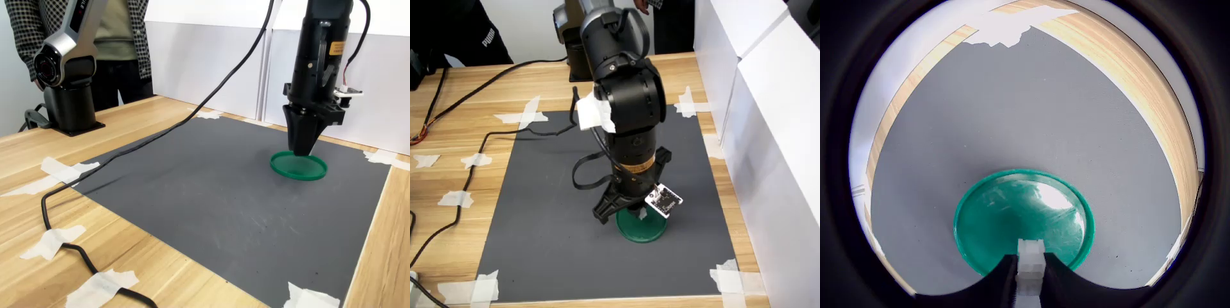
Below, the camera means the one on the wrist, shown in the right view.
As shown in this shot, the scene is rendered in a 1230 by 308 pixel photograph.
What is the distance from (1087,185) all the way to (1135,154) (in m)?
0.04

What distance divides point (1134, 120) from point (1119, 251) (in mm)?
99

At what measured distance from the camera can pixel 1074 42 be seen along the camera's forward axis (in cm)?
10.2

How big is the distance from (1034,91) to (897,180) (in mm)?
122

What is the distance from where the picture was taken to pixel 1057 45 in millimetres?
102

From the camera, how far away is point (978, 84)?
102mm

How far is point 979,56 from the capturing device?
0.10m

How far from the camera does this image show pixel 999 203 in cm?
9.7

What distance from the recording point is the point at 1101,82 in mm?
102

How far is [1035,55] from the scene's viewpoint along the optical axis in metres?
0.10

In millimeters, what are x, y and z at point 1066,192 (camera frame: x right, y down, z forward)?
(21, 18, 96)

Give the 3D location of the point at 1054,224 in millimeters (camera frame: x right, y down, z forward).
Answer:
(15, 37, 97)

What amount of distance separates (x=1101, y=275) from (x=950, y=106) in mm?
170

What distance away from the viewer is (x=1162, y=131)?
0.10 meters

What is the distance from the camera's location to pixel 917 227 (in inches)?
4.00

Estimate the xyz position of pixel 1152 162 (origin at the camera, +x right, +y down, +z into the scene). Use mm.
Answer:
(94, 3, 100)

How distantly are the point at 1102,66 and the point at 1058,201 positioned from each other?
0.323 ft

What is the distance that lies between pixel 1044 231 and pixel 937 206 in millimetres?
69
